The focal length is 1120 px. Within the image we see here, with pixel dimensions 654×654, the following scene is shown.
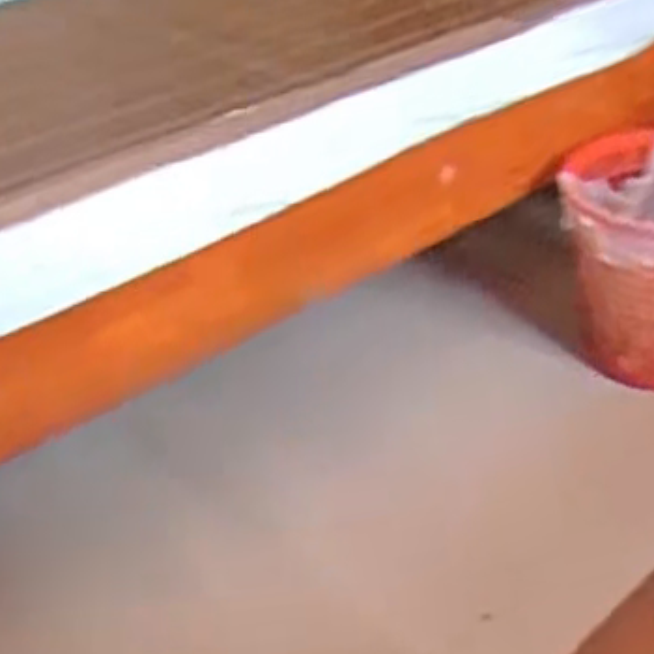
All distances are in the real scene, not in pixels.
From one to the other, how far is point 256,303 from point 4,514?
0.40 metres

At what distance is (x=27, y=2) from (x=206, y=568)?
93.7 cm

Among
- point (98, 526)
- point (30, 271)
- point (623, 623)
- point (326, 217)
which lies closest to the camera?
point (623, 623)

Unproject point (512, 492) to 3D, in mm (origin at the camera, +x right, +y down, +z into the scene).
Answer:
(246, 219, 1470)

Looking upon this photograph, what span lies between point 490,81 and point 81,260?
592 millimetres

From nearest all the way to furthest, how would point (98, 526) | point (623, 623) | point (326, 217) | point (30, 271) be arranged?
1. point (623, 623)
2. point (30, 271)
3. point (326, 217)
4. point (98, 526)

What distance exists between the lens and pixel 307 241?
122.9 centimetres

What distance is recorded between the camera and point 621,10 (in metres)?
1.58

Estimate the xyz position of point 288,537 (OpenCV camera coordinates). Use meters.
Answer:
(-0.049, 0.269, 1.432)

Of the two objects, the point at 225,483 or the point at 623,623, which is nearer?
the point at 623,623

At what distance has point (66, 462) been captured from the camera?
135.1 centimetres

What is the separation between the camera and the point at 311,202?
47.89 inches

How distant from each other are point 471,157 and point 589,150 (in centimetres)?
22.7

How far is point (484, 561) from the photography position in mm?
1441

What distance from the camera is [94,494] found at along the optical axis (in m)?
1.37

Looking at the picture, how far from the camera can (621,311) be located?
1408mm

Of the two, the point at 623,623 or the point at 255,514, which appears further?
the point at 255,514

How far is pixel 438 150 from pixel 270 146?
0.25 meters

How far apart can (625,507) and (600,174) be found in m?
0.44

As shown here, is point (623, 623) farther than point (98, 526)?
No

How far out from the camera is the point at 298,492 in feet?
4.75

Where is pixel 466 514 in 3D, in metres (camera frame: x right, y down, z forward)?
(0.182, 0.246, 1.457)

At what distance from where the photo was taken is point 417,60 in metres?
1.34
